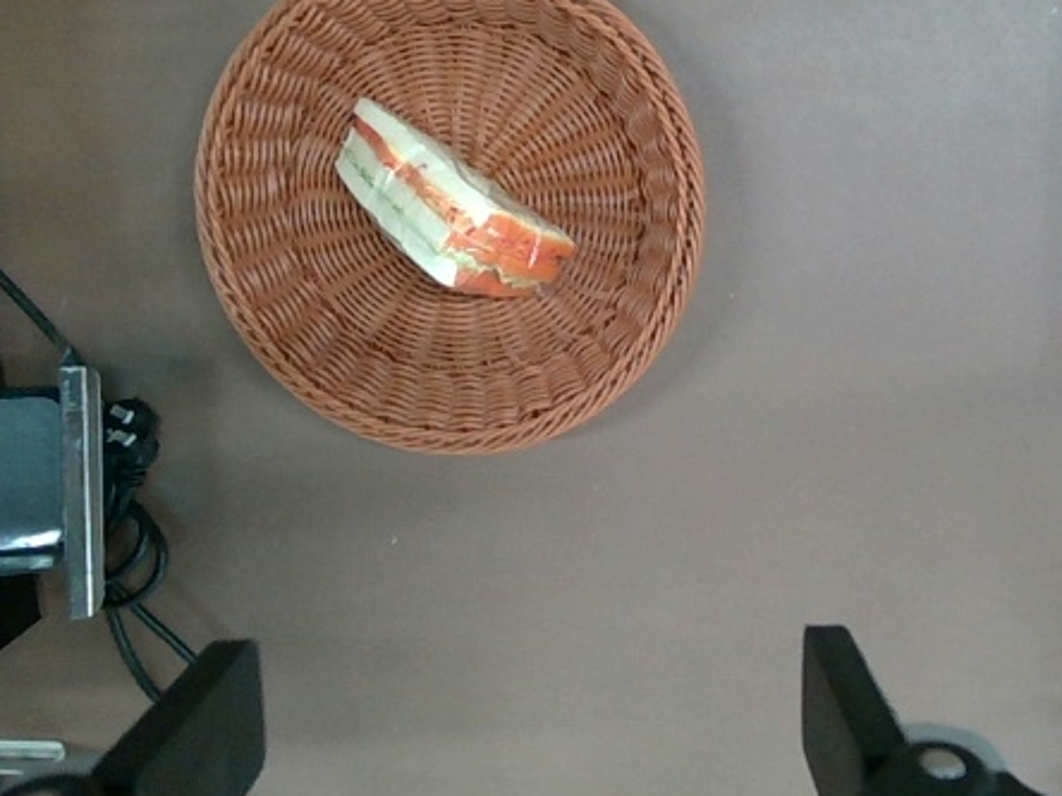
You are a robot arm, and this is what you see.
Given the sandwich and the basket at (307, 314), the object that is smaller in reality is the sandwich.
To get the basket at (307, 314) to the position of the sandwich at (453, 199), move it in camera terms 0.11 meters to the right, 0.06 meters up and 0.10 meters back.
